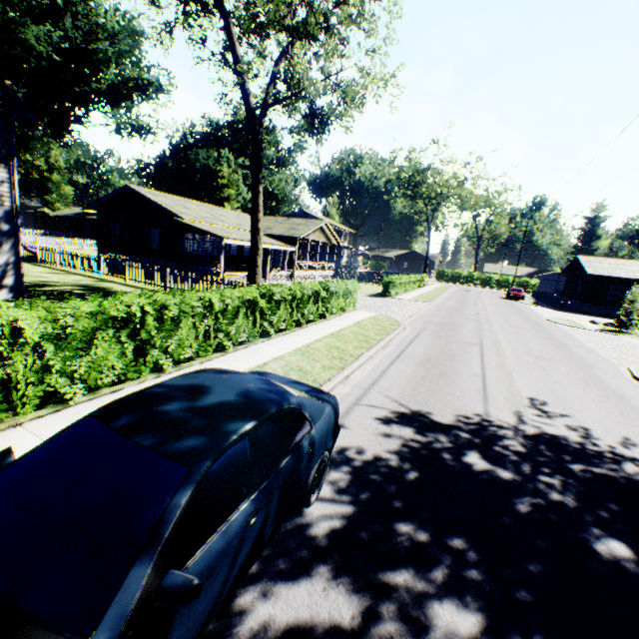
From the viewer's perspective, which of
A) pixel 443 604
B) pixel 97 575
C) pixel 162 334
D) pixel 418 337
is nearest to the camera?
pixel 97 575

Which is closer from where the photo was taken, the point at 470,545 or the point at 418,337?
the point at 470,545

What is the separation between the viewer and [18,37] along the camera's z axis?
31.2 meters

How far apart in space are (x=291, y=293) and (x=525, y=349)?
430 inches

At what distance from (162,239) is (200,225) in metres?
3.59

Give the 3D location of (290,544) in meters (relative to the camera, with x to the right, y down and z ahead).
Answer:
(-0.33, 2.51, 3.56)

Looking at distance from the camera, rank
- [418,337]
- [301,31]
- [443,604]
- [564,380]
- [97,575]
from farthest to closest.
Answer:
[301,31] > [418,337] > [564,380] > [443,604] > [97,575]

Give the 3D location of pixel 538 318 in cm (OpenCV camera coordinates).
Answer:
(1852, -13, 2700)

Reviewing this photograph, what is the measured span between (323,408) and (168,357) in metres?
5.02

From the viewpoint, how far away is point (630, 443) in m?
6.83

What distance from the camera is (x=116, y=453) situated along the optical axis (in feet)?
8.13

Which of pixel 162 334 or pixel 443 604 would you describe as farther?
pixel 162 334

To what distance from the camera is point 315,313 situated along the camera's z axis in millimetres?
14195

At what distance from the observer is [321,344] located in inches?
436

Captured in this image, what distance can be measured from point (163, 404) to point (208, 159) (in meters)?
66.0

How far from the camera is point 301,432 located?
3.64 m

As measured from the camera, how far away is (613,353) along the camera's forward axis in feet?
51.7

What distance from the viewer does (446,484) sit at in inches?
191

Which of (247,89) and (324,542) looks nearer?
(324,542)

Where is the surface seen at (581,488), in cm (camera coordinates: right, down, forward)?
(421, 272, 513)

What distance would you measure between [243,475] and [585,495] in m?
5.47

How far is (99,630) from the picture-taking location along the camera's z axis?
1.69 m

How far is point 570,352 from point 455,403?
36.3 feet
